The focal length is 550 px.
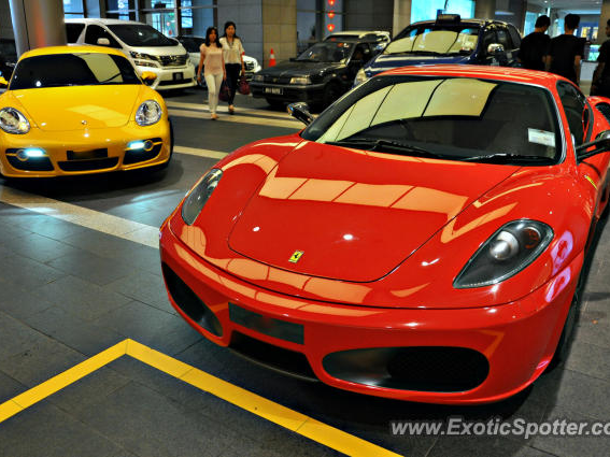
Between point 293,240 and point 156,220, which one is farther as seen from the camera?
point 156,220

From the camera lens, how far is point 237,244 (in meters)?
2.18

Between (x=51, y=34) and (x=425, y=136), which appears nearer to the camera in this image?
(x=425, y=136)

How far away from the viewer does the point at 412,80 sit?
330 centimetres

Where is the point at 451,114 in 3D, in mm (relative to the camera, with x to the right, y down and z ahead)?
(825, -643, 3077)

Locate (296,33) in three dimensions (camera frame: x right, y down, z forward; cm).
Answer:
(-30, -686, 1923)

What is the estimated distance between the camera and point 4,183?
5663mm

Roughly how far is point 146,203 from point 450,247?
362 centimetres

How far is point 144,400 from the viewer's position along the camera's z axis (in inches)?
89.5

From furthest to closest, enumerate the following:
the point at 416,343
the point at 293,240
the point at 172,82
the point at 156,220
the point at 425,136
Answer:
the point at 172,82 > the point at 156,220 > the point at 425,136 > the point at 293,240 > the point at 416,343

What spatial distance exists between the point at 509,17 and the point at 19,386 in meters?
45.1

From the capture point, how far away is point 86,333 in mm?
2784

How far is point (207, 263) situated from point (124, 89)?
166 inches

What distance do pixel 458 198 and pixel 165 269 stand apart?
1312mm

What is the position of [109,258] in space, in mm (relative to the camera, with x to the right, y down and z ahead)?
(-1344, 207, 3747)

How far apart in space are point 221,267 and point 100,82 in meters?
4.53

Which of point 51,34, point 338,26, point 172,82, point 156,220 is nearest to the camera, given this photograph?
point 156,220

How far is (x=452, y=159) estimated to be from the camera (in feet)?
8.62

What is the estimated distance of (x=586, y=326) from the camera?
2.87 meters

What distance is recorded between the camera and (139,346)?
105 inches

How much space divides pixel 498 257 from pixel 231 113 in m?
9.45

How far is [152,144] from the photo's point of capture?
5.31 meters

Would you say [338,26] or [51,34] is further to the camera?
[338,26]
